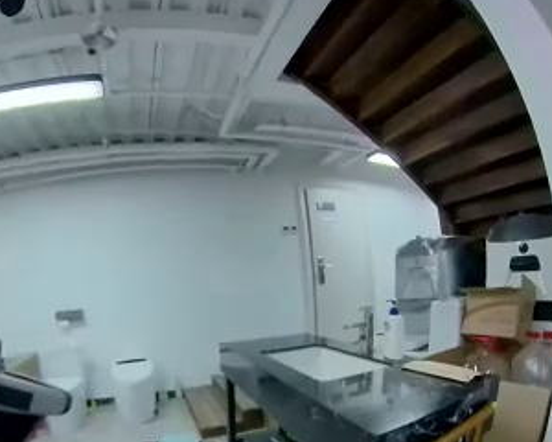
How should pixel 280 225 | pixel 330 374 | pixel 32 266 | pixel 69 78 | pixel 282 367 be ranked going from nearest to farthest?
pixel 330 374 → pixel 282 367 → pixel 69 78 → pixel 32 266 → pixel 280 225

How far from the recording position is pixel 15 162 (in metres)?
1.904

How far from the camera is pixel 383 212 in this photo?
168.29 inches

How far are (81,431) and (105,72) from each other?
283.3 cm

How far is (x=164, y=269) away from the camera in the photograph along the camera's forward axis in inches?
105.85

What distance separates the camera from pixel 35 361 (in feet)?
5.755

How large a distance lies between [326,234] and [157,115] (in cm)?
238.0

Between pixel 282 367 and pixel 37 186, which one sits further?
pixel 37 186

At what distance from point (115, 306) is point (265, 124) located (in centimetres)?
232.4

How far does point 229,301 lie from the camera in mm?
2921

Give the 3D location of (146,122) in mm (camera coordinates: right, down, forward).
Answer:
(-1226, -1062, 2677)

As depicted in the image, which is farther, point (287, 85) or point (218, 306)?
point (218, 306)

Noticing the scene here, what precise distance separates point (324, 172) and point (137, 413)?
11.772 ft

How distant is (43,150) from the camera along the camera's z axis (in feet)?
7.968

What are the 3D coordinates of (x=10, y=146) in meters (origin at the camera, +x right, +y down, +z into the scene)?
(-2.602, -1.019, 2.130)

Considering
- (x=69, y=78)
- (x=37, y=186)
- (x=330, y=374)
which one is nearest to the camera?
(x=330, y=374)

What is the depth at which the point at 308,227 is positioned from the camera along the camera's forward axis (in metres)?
3.586

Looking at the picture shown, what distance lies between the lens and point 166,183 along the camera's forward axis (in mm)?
2935

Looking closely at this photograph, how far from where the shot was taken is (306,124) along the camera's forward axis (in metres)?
3.238

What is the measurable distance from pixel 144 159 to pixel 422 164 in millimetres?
2560

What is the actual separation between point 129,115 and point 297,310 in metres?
2.772

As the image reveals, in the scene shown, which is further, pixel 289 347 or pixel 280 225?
pixel 280 225

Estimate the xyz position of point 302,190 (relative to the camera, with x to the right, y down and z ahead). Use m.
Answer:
(0.329, -0.375, 3.689)
